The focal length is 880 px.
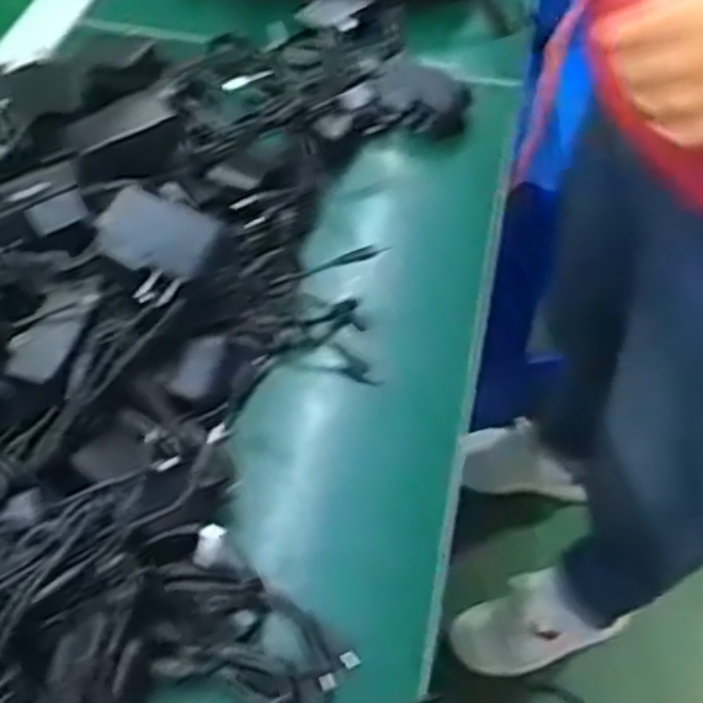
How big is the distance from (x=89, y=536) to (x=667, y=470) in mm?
582

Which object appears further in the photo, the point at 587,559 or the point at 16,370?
the point at 587,559

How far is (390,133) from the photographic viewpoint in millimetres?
692

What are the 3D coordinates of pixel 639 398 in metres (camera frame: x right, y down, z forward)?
(0.251, 0.040, 0.797)

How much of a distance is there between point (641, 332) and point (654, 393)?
0.189 feet

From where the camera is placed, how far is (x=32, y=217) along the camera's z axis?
524mm

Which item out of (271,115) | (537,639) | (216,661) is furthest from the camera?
(537,639)

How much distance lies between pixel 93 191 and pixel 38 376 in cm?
14.5

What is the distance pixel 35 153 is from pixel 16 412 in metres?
0.24

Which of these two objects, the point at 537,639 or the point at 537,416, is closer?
the point at 537,639

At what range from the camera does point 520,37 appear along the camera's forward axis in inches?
30.97

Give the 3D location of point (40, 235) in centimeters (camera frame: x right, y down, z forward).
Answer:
(-19.2, -7.2, 52.9)

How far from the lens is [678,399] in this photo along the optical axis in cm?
77.2

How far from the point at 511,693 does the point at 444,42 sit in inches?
32.62

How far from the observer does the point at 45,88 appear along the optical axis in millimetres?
663

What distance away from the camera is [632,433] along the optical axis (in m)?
0.82

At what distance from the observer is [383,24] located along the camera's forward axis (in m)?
0.75

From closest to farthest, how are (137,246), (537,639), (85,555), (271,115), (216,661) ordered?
1. (85,555)
2. (216,661)
3. (137,246)
4. (271,115)
5. (537,639)

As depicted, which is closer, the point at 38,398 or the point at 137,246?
the point at 38,398

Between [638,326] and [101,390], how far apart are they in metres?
0.49

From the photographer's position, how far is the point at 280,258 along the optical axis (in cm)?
58.4

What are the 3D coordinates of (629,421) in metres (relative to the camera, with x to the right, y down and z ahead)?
(0.246, 0.061, 0.811)

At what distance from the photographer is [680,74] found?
476 mm
